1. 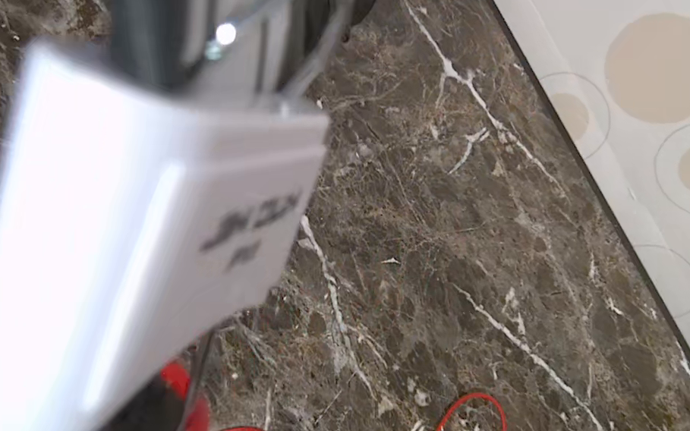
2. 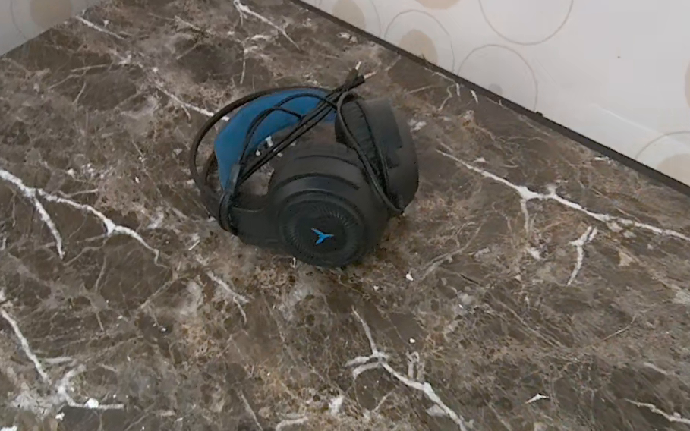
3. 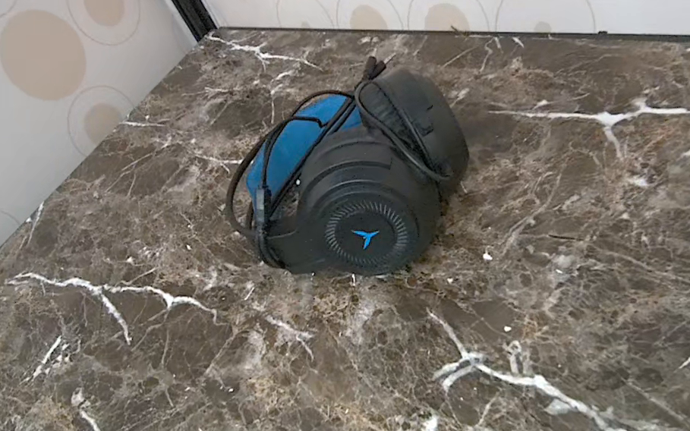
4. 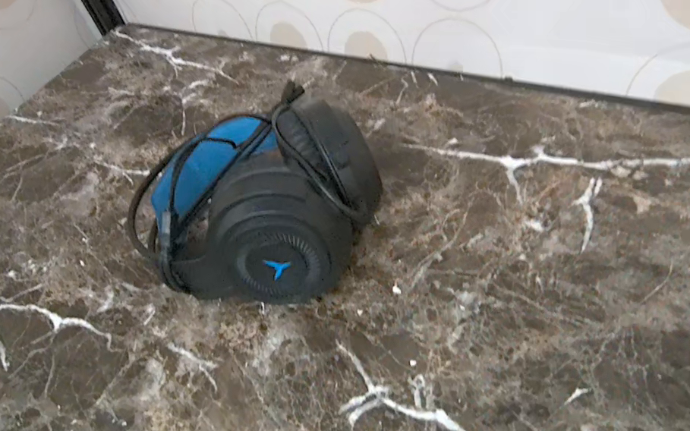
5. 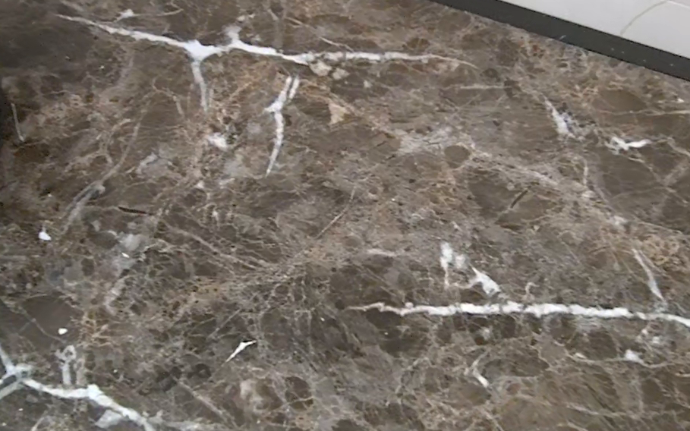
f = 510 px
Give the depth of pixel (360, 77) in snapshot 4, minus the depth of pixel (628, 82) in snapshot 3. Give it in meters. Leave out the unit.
0.139
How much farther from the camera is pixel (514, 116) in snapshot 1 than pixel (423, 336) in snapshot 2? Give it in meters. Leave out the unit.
0.121
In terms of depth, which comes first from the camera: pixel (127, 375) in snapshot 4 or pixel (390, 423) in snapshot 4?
pixel (390, 423) in snapshot 4
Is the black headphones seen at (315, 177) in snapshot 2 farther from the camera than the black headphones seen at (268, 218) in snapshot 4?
Yep
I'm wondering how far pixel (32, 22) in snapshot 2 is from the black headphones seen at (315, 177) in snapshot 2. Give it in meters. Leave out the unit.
0.568
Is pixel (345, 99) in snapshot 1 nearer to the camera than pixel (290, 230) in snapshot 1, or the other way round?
pixel (290, 230) in snapshot 1
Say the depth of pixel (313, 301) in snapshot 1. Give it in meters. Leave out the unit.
0.392
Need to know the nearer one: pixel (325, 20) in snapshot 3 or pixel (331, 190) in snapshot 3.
pixel (331, 190) in snapshot 3
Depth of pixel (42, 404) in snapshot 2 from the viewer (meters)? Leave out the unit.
0.387
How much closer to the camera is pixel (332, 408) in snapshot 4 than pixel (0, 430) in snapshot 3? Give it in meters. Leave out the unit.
0.113
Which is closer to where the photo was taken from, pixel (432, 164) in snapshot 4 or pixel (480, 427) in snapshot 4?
pixel (480, 427) in snapshot 4
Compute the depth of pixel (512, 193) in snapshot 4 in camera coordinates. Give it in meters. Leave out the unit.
0.409
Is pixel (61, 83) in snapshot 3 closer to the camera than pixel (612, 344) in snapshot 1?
Nope
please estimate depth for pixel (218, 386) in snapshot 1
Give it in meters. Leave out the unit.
0.349
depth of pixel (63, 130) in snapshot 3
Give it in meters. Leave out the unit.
0.732
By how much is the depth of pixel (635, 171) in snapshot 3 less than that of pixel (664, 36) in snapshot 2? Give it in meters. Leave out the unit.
0.107
